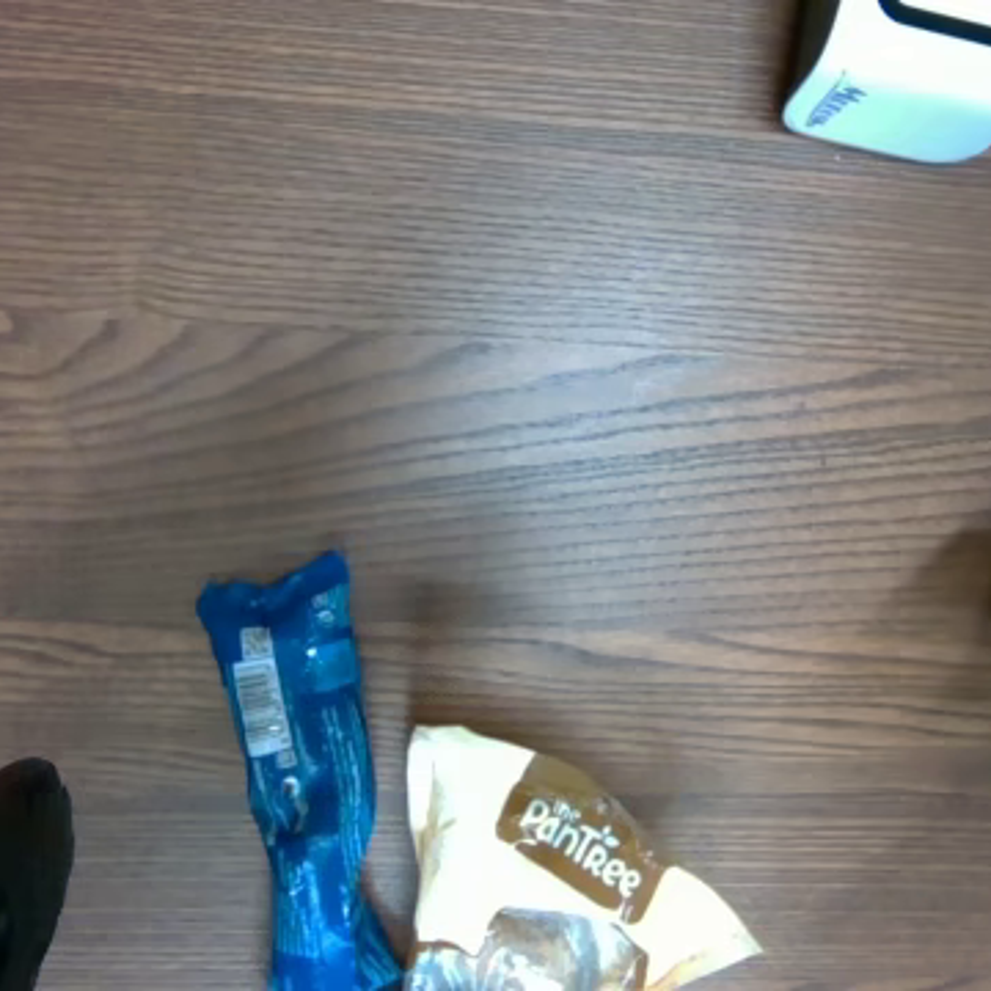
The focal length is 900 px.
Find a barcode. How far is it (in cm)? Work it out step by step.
Position in the image: (257, 673)
Edge pixels: (247, 628), (270, 753)
Span in pixels = sqrt((270 - 247)^2 + (753 - 628)^2) = 127 px
Physical span: about 4.9 cm
Depth = focal length * physical span / span in pixels = 900 * 4.9 / 127 = 34.7 cm
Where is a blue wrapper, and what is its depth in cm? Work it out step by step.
Position in the image: (276, 623)
Edge pixels: (249, 785), (372, 769)
Span in pixels = sqrt((372 - 249)^2 + (785 - 769)^2) = 124 px
Physical span: about 4.7 cm
Depth = focal length * physical span / span in pixels = 900 * 4.7 / 124 = 34.1 cm
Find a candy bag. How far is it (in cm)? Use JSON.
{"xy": [562, 909], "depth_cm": 34.6}
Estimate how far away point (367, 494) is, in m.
0.371
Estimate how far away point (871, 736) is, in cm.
40.7
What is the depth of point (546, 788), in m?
0.354
